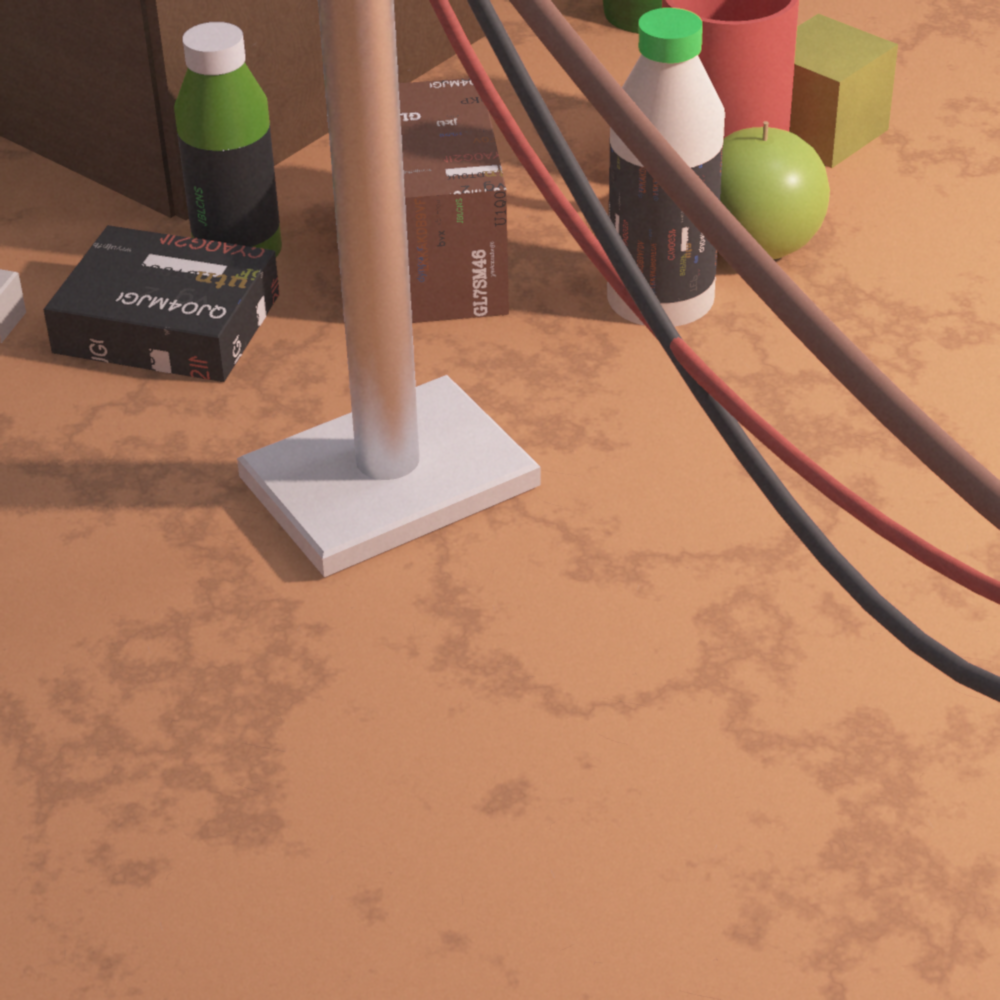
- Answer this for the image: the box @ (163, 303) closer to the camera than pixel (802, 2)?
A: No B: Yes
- B
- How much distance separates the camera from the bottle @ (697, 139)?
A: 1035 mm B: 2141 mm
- A
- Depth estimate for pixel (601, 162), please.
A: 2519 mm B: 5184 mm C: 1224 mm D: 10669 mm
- C
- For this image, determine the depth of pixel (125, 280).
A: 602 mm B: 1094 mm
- B
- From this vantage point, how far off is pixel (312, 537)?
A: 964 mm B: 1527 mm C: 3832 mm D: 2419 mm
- A
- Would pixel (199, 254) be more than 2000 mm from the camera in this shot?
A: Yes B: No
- B
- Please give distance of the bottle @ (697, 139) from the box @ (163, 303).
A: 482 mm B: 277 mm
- B
